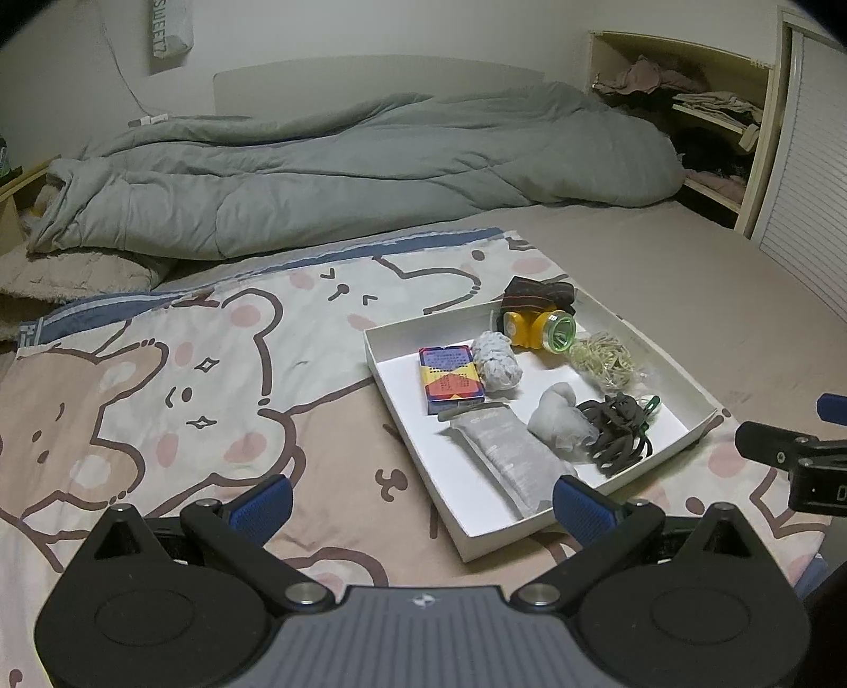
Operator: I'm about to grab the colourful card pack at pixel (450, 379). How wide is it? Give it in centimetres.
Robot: 6.0 centimetres
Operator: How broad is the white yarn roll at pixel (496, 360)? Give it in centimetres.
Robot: 4.6 centimetres
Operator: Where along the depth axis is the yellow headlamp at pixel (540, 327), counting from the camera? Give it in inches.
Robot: 17.4 inches
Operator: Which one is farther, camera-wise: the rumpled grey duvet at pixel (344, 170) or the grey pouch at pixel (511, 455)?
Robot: The rumpled grey duvet
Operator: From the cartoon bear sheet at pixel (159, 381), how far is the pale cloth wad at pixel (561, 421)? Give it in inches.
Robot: 19.1 inches
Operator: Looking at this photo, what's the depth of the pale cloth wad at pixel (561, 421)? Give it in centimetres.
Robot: 34.9 centimetres
